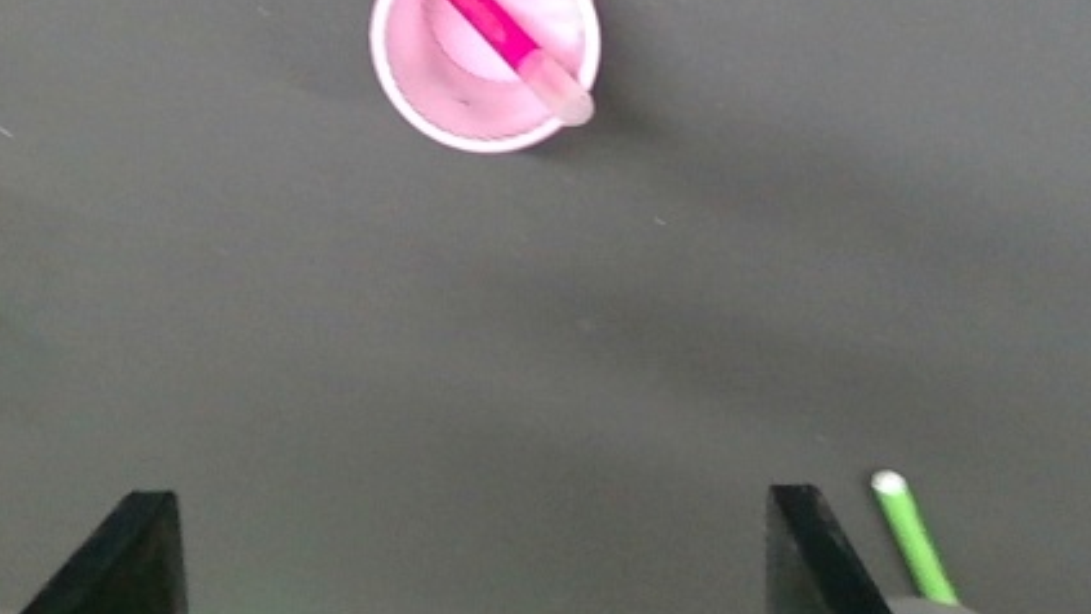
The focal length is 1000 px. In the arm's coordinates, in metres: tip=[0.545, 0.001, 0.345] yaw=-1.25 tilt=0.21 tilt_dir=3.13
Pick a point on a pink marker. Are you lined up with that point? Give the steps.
Pink marker: pixel (537, 68)
Going straight down, the gripper lands at: (568, 100)
Gap right in the picture ≈ -0.010 m
Gap up in the picture ≈ 0.026 m
Picture right, in the arm's axes = (cos(yaw), sin(yaw)) = (cos(-1.25), sin(-1.25)) = (0.315, -0.949)
Picture up, in the arm's axes = (-sin(yaw), cos(yaw)) = (0.949, 0.315)
Move = gap right × picture right + gap up × picture up = -0.010 × (0.315, -0.949) + 0.026 × (0.949, 0.315) = (0.022, 0.018) m
Goal = tip + move = (0.545, 0.001) + (0.022, 0.018) = (0.567, 0.019) m
Distance to move = √(0.022² + 0.018²) = 0.028 m
Lined up (within 0.02 m)? 0.028 ≥ 0.02, so no
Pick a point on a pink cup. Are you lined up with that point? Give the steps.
Pink cup: pixel (444, 76)
Going straight down, the gripper lands at: (568, 100)
Gap right in the picture ≈ -0.056 m
Gap up in the picture ≈ 0.020 m
Picture right, in the arm's axes = (cos(yaw), sin(yaw)) = (cos(-1.25), sin(-1.25)) = (0.315, -0.949)
Picture up, in the arm's axes = (-sin(yaw), cos(yaw)) = (0.949, 0.315)
Move = gap right × picture right + gap up × picture up = -0.056 × (0.315, -0.949) + 0.020 × (0.949, 0.315) = (0.001, 0.059) m
Goal = tip + move = (0.545, 0.001) + (0.001, 0.059) = (0.546, 0.060) m
Distance to move = √(0.001² + 0.059²) = 0.059 m
Lined up (within 0.02 m)? 0.059 ≥ 0.02, so no
